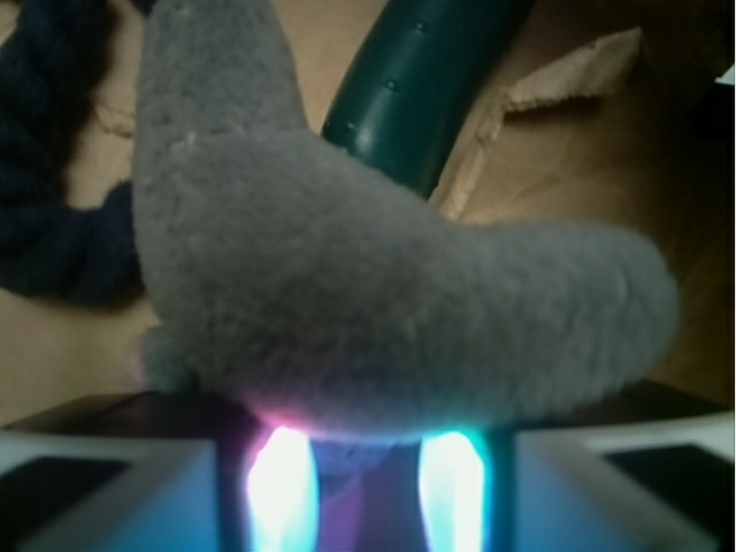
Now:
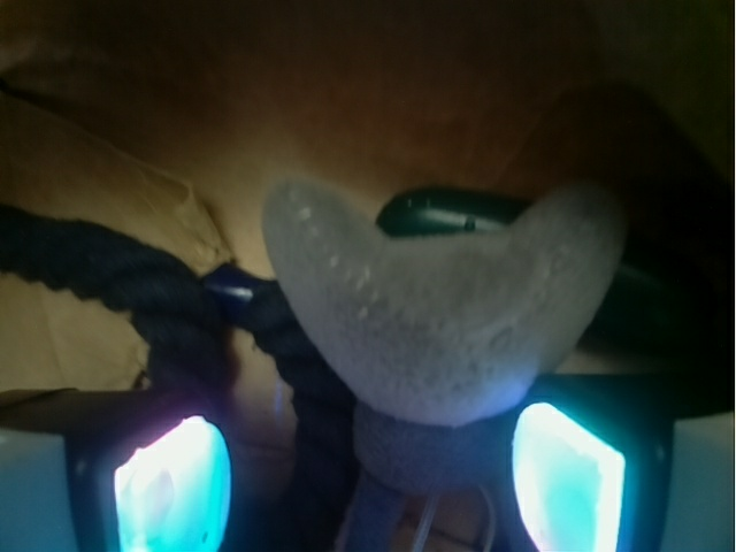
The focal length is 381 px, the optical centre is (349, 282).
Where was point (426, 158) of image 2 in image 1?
out of view
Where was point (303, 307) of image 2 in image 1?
moved
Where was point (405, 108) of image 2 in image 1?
out of view
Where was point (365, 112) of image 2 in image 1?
out of view
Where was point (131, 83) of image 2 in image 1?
out of view
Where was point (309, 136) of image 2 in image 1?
out of view
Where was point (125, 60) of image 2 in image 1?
out of view
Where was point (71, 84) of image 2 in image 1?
out of view
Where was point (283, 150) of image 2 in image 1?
out of view
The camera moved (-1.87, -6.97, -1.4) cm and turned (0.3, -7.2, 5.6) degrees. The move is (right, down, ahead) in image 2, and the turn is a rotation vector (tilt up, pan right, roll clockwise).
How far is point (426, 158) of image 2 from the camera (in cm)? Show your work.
Match in image 1: out of view, so can't triangulate
Depth ≈ 8.8 cm
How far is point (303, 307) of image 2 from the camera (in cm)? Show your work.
Match in image 1: it moved, so can't triangulate
Depth ≈ 6.3 cm
